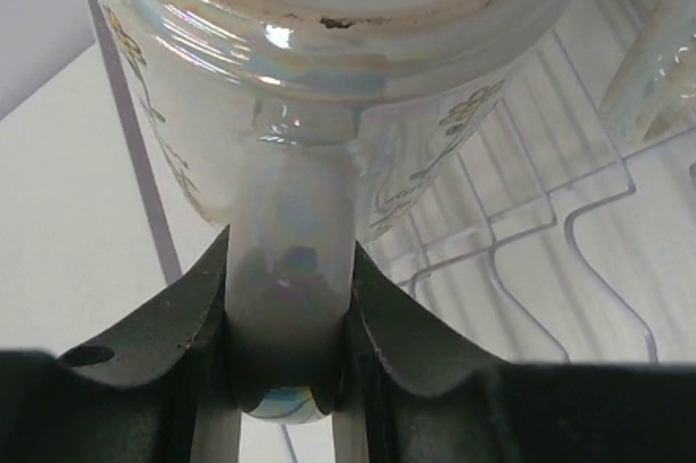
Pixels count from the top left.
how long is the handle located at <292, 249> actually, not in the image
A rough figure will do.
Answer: approximately 2 inches
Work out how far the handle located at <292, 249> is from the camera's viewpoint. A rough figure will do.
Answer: approximately 4 inches
